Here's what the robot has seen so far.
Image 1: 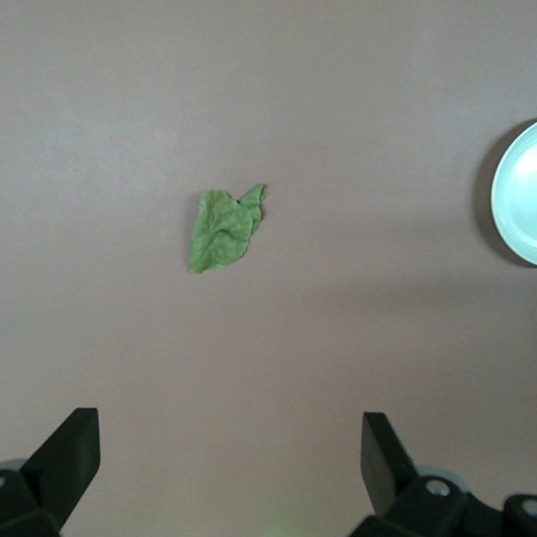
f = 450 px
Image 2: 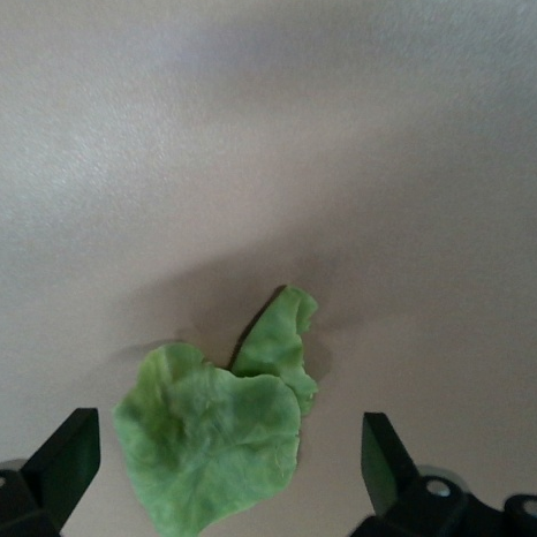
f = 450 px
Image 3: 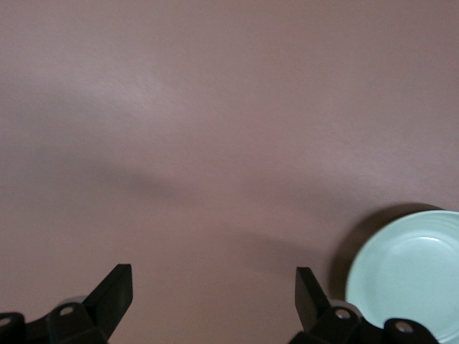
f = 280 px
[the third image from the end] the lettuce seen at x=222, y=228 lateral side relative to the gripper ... left
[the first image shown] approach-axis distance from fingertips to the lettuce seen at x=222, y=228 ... 0.430 m
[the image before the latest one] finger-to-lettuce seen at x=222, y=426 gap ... 0.030 m
